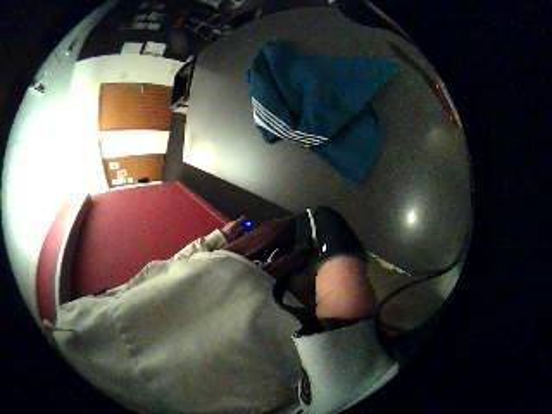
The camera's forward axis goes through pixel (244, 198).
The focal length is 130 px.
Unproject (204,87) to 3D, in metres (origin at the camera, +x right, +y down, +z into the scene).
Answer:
(-0.169, -0.463, 0.438)

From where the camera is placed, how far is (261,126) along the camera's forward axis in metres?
0.290

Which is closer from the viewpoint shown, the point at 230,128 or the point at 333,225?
the point at 333,225

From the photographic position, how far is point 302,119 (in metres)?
0.216

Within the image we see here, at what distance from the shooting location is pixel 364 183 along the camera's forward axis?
0.188 metres

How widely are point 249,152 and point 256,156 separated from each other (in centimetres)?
2.6

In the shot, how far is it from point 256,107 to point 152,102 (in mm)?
3921

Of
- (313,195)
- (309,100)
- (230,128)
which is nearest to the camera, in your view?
(309,100)

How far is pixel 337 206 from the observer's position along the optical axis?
23.1cm

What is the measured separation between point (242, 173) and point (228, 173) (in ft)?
0.205

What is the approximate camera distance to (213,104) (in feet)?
1.378

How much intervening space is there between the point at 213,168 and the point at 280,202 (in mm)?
288

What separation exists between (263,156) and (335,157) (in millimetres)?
170

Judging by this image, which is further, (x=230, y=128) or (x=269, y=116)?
(x=230, y=128)

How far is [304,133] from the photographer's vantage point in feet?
0.711

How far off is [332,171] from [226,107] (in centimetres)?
36.3

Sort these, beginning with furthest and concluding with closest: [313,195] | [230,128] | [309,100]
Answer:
[230,128] > [313,195] > [309,100]

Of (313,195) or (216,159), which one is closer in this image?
(313,195)

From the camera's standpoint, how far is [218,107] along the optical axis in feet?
1.327

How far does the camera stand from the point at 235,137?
377 mm

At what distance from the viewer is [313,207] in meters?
0.266

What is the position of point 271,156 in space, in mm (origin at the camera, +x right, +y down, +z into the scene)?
(64, -101, 310)

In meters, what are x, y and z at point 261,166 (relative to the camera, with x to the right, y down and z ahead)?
(0.042, -0.081, 0.337)
